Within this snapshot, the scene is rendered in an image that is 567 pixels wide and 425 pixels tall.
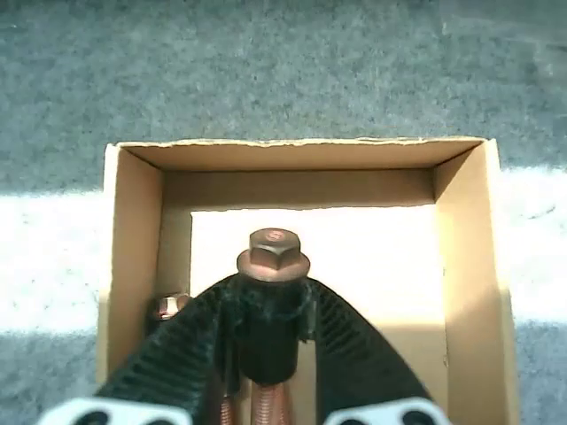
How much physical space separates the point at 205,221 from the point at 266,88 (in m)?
0.081

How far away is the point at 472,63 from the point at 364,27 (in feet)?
0.212

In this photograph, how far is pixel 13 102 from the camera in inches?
8.33

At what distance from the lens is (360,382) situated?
8.4 centimetres

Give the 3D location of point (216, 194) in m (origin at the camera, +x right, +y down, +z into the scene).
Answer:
(-0.040, -0.009, 0.207)

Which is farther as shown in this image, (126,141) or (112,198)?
(126,141)

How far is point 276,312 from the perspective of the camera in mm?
113

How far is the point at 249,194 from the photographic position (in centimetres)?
20.7

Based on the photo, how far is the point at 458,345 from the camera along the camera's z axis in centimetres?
18.2

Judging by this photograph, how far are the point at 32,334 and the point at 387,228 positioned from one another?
0.183 meters

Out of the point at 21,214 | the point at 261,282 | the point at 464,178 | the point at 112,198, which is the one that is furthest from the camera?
the point at 21,214

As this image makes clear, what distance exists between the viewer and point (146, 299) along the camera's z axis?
0.185 metres

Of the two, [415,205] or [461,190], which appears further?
[415,205]

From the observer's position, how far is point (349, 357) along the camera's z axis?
9.2 centimetres

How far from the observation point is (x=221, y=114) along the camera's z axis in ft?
0.708

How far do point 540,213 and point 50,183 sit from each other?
10.14 inches

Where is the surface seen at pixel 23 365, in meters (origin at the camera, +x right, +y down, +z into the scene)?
(-0.130, 0.074, 0.192)

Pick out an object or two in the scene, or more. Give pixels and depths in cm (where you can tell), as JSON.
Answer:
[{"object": "cardboard box", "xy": [301, 155], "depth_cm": 18.3}, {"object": "copper bolt", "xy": [273, 252]}, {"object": "black sleeve", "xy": [266, 341], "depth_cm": 11.6}]
